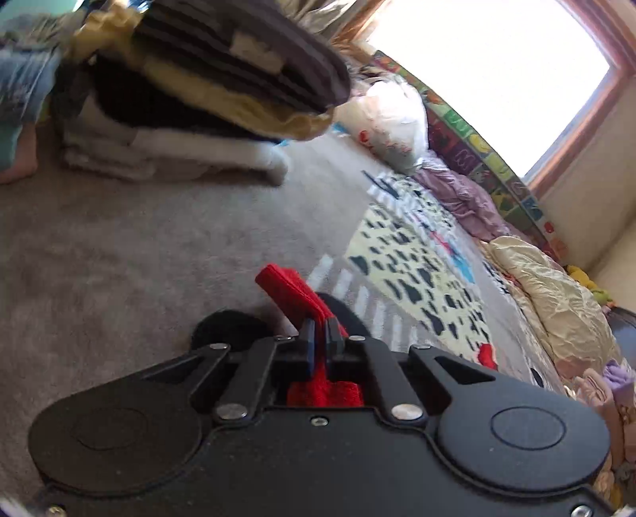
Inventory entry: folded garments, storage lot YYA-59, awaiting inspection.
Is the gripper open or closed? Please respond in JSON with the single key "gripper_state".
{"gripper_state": "closed"}

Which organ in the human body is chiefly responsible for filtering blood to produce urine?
The kidney

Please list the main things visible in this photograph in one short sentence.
The photograph shows a black gripper, red fabric, stacks of folded clothes, a carpeted floor, patterned textiles, a white plastic bag and a bright window.

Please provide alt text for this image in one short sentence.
A black gripper holds a piece of red fabric above a carpeted floor, with piles of folded clothing and bedding nearby.

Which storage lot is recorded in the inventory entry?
Lot YYA-59

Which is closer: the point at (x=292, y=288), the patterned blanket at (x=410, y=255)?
Closer: the point at (x=292, y=288)

